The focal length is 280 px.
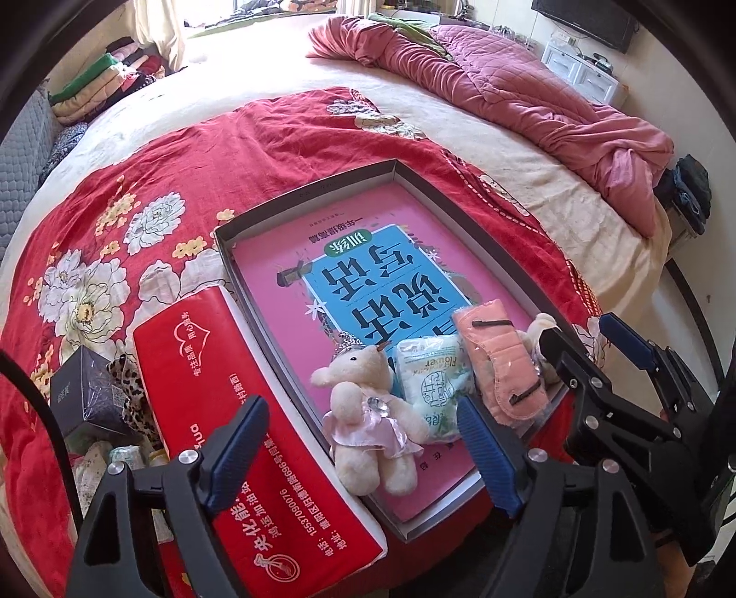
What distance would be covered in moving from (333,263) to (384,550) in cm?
22.8

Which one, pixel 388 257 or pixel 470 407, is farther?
pixel 388 257

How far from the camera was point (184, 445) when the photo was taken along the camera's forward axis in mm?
108

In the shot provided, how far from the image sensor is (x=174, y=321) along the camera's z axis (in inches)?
5.34

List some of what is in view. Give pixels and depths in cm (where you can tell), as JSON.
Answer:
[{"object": "red floral blanket", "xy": [137, 193], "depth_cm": 30.8}, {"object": "clear wrapper", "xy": [497, 359]}, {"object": "pink dress", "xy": [368, 405], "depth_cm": 15.6}, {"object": "red tissue box", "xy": [221, 391], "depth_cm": 12.4}, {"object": "small dark carton", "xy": [87, 391]}, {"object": "crumpled pink quilt", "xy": [528, 101]}]

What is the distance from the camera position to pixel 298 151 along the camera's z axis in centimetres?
34.1

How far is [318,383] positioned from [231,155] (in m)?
0.381

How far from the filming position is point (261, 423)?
105 mm

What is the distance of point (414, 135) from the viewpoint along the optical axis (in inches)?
15.21

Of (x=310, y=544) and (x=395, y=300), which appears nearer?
(x=310, y=544)

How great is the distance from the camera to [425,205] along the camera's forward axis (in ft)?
0.980

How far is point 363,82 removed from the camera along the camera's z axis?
53.0 cm

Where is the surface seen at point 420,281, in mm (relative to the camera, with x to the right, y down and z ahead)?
(51, -37, 254)

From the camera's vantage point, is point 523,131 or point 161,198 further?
point 523,131

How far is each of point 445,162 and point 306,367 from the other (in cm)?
31.3

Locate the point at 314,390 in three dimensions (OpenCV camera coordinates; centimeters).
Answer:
(-3.8, 5.2, 20.6)

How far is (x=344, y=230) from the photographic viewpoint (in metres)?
0.275

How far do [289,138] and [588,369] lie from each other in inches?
17.38
